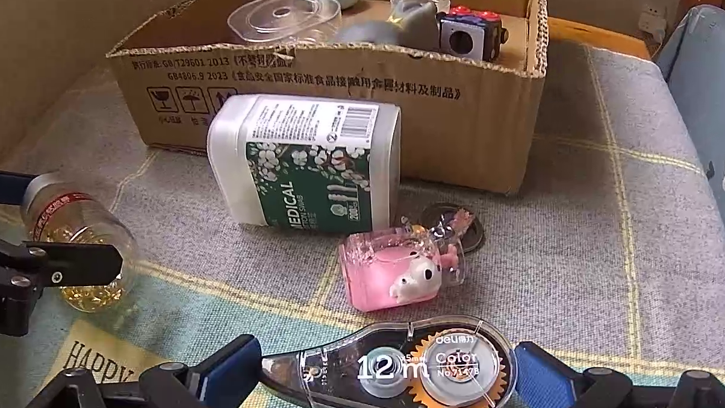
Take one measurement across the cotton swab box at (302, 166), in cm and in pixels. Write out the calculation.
Physical span: about 6.4 cm
Opposite edges: (298, 230), (307, 97)
Span in pixels = sqrt((307 - 298)^2 + (230 - 97)^2) = 133 px
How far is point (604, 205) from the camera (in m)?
0.23
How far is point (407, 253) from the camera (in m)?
0.18
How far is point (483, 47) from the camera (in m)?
0.27
